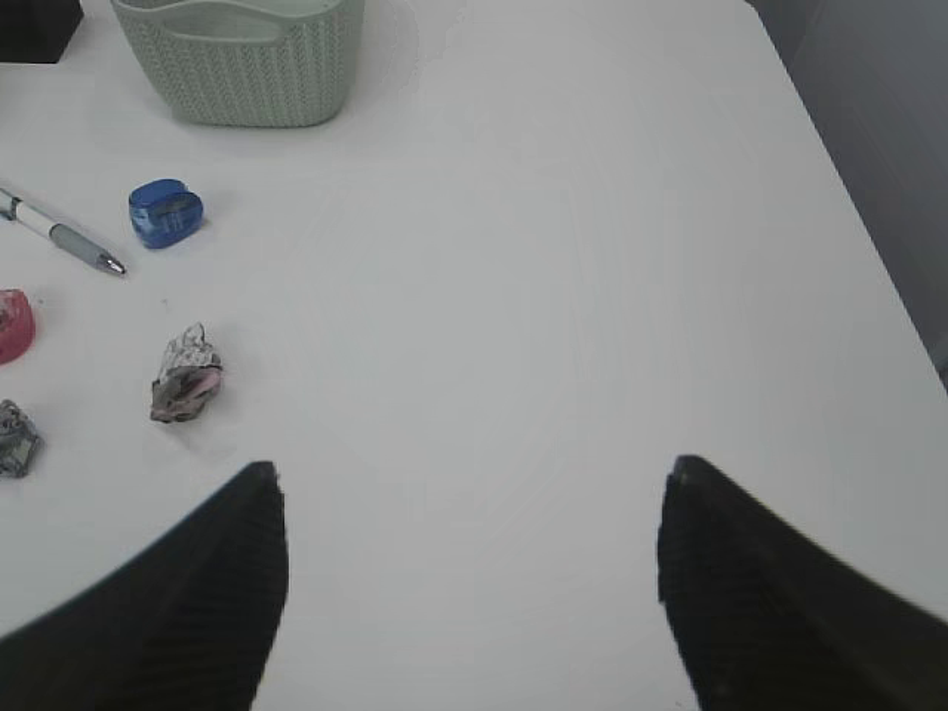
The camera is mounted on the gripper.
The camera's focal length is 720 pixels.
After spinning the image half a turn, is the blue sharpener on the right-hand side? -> Yes.
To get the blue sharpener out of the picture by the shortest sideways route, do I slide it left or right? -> Left.
